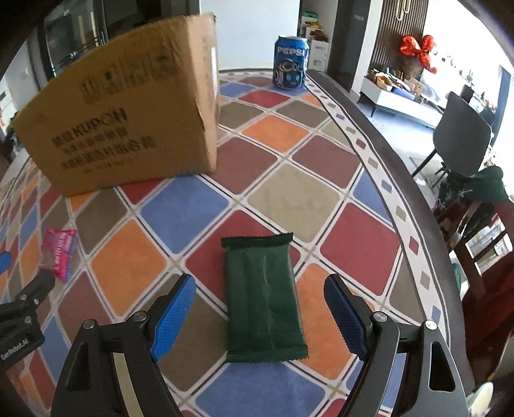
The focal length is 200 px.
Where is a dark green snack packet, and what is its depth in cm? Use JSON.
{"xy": [263, 298], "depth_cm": 12.1}
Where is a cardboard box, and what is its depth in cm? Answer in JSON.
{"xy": [128, 106], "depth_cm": 10.5}
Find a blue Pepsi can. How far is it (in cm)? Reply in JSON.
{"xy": [291, 62], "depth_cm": 26.0}
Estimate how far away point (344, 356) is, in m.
0.107
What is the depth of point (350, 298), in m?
0.084
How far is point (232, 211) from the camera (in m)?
0.168
